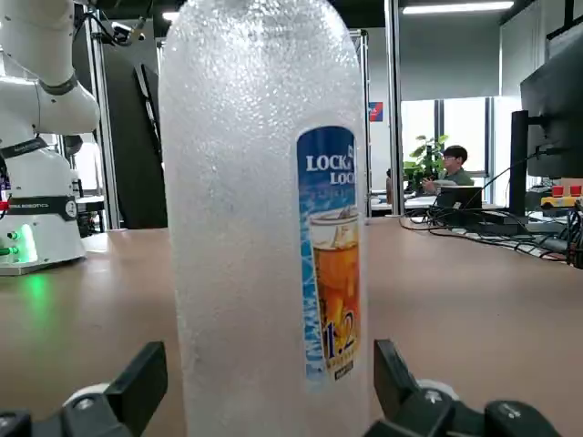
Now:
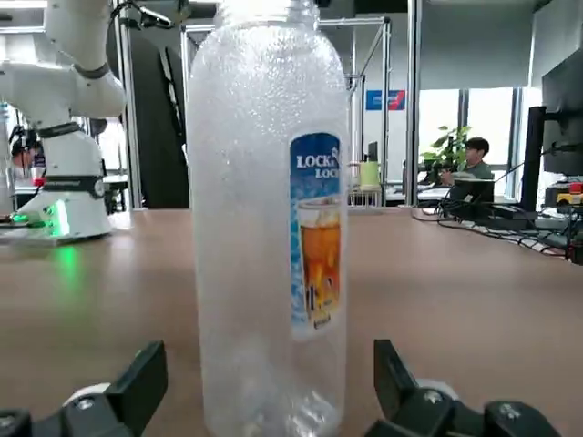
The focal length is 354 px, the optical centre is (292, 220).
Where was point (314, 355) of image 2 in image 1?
[335, 412]
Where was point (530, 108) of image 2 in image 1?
[513, 113]
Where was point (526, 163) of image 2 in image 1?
[512, 168]
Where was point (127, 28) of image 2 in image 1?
[100, 43]
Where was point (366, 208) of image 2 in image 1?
hidden
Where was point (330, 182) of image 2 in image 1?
[346, 190]
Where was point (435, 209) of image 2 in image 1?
[424, 218]
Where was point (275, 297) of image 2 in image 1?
[284, 341]
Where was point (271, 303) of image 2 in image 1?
[278, 350]
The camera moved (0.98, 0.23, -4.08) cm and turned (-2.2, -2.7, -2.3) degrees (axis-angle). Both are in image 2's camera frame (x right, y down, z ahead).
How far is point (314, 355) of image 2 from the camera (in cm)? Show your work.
Match in image 1: (335, 412)
Lens distortion: small
Without the rotation = (335, 412) rotated by (2.2, 2.7, 2.3) degrees = (344, 398)
Shift in y = 398 − 355 = 43 px
Pixels from centre = 398 − 220 = 178 px
Depth = (focal length × move down − pixels from centre × move ahead) ÷ shift = (354 × 0.23 − 178 × (-4.08)) ÷ 43 = (81.42 − (-726.24)) ÷ 43 = 807.66 ÷ 43 = 18.8 cm
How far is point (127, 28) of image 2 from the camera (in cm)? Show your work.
Match in image 1: (100, 43)
Lens distortion: small
Without the rotation = (100, 43) rotated by (2.2, 2.7, 2.3) degrees = (125, 23)
Shift in y = 23 − 28 = -5 px, too small to triangulate
Depth ≈ 135.1 cm
